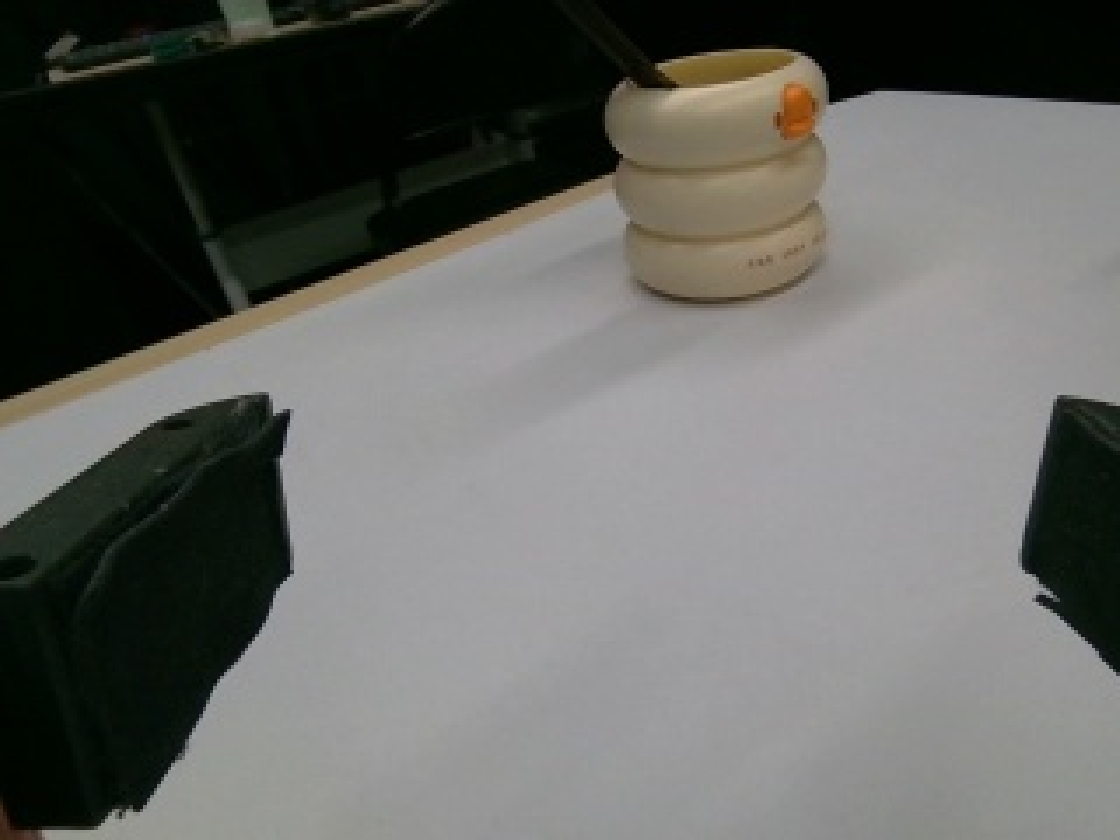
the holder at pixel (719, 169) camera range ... 33.4 cm
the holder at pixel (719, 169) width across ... 9.6 cm
